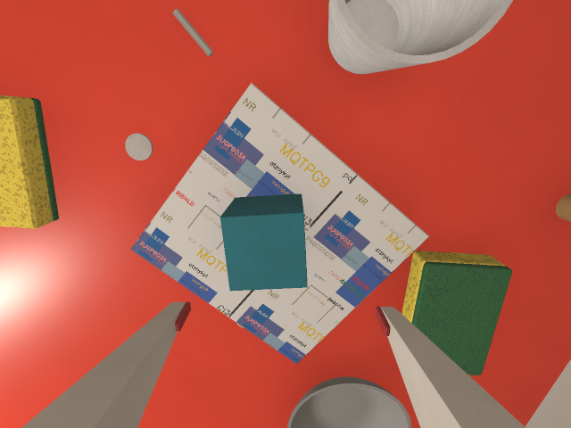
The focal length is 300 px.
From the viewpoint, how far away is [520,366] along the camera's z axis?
0.291 metres

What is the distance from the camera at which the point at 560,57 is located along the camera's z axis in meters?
0.214

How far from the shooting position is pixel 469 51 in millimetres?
215

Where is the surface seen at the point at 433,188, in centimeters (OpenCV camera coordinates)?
(11.9, -2.0, 24.3)

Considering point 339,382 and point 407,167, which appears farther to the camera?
point 339,382

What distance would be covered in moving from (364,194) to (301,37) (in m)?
0.121

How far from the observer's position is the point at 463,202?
246mm

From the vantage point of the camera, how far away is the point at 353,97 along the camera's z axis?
0.739 feet

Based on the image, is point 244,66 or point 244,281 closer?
point 244,281

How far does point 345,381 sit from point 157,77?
11.53 inches

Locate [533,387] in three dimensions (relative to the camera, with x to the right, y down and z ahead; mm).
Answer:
(244, 171, 298)

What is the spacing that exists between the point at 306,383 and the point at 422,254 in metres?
0.173

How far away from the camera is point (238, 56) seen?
219 mm

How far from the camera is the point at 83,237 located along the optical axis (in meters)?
0.263

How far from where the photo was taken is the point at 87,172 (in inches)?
9.70

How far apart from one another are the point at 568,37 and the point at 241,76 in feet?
0.758

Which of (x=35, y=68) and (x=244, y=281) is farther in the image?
(x=35, y=68)
